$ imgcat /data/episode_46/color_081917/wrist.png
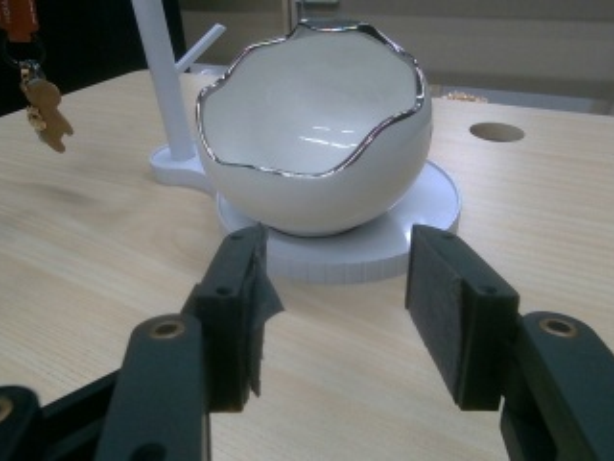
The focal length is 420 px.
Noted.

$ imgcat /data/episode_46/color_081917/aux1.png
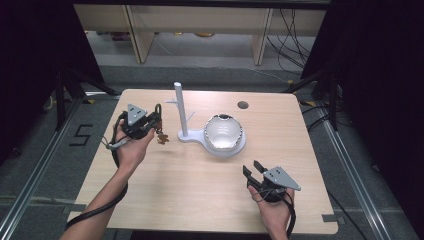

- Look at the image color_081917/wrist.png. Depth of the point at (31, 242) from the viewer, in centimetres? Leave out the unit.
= 27.9
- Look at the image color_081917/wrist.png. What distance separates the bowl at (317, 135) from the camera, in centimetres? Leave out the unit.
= 28.5
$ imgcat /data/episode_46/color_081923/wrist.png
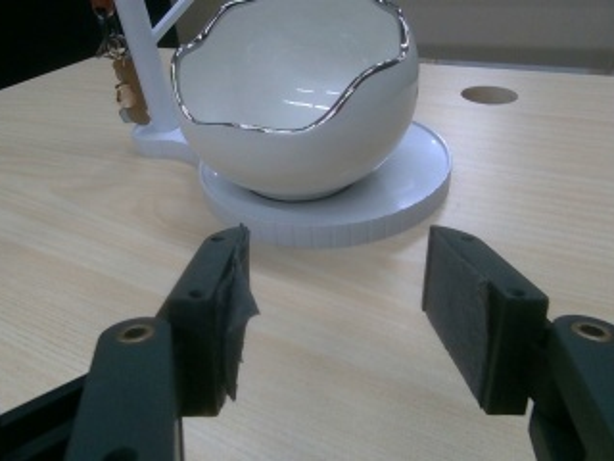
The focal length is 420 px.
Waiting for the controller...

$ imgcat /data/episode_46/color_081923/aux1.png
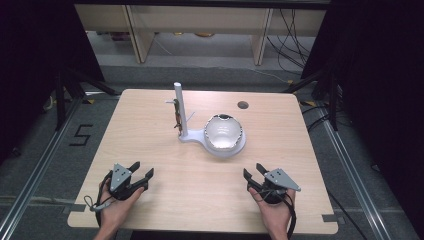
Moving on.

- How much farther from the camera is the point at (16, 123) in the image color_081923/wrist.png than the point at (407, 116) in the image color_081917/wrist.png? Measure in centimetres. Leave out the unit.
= 20.8
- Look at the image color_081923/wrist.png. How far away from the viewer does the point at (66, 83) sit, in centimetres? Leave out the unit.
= 50.0
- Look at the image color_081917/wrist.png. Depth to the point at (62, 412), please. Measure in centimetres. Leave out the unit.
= 6.1
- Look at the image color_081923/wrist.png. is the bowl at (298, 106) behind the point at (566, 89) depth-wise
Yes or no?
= no
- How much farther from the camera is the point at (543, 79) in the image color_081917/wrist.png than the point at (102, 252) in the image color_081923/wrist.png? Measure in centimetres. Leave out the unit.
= 120.8
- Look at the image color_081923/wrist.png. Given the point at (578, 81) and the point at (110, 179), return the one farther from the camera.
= point at (578, 81)
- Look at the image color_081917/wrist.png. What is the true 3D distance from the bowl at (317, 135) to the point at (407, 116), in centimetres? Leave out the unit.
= 9.9
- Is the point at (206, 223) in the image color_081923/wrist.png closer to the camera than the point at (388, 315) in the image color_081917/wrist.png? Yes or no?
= no
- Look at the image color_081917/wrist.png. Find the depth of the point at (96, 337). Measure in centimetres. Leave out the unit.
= 20.9
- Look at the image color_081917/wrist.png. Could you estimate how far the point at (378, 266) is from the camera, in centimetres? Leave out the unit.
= 23.1
